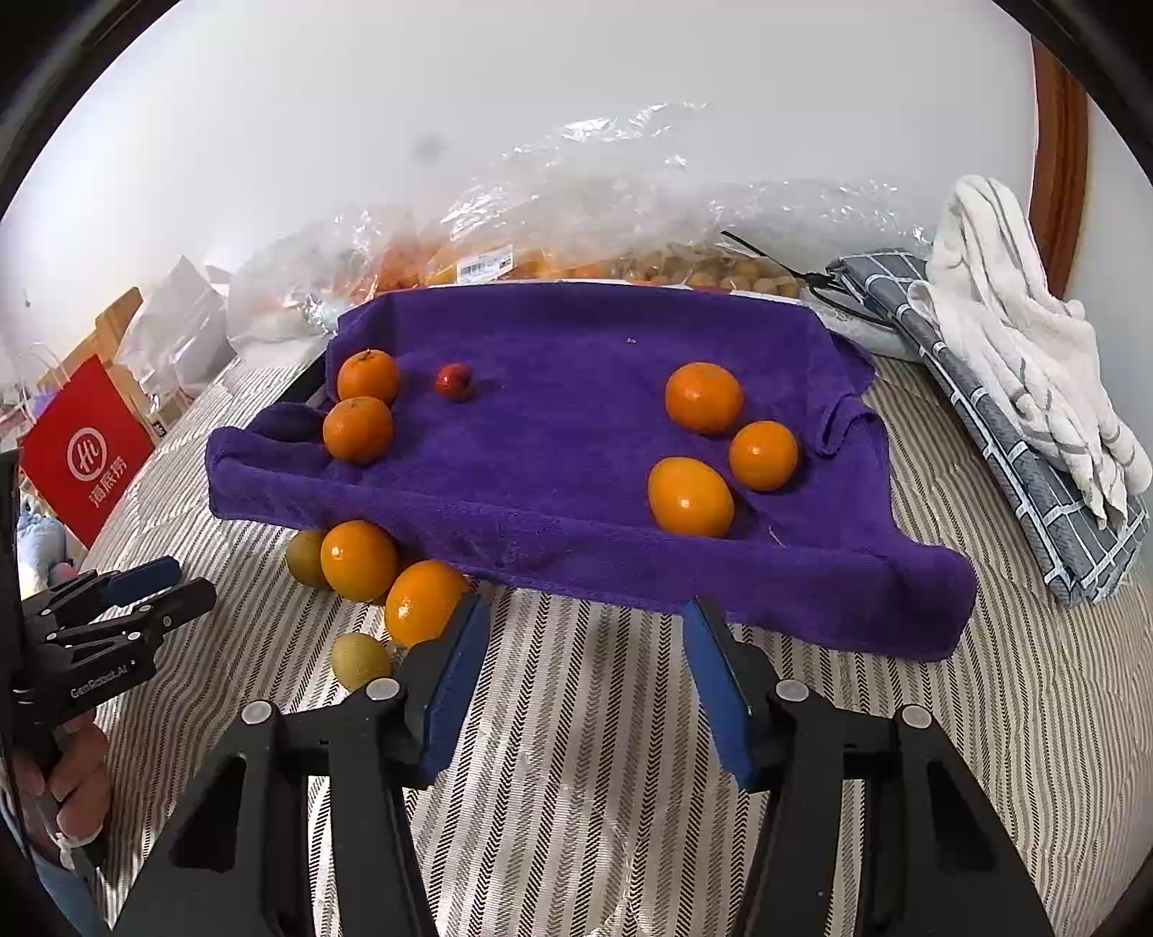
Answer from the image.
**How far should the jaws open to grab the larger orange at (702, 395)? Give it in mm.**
39mm

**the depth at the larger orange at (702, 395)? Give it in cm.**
20cm

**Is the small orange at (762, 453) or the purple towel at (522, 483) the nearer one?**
the small orange

